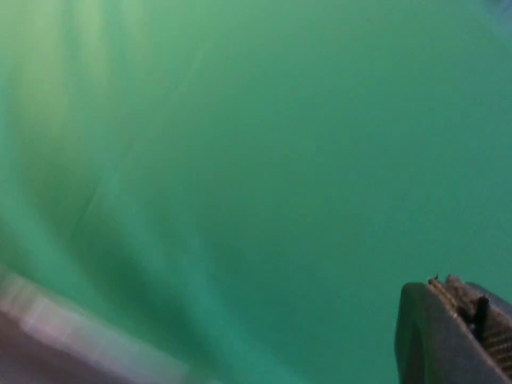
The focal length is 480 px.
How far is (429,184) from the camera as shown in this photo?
2.483 feet

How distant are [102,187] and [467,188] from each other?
0.558 m

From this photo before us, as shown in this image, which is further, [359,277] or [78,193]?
[359,277]

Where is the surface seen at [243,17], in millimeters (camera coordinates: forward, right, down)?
(688, -18, -247)

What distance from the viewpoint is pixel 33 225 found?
66.4 cm

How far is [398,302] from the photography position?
0.792 metres

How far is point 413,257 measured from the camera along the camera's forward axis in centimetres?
77.6

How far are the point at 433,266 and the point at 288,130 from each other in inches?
12.96

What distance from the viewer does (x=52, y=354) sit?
565 mm

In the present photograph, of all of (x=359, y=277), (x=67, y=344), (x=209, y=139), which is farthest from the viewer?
(x=359, y=277)

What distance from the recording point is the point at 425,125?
0.745m

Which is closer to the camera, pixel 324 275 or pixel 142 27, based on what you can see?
pixel 142 27

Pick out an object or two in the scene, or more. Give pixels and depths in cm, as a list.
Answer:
- green cloth (233,160): 69.8 cm

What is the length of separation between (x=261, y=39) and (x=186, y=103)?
14.2cm

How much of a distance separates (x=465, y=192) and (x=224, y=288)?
40.8cm

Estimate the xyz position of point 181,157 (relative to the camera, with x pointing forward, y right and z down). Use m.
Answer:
(0.684, -0.105, -0.049)

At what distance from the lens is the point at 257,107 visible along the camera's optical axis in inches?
27.29

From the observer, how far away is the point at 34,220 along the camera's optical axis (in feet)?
2.175
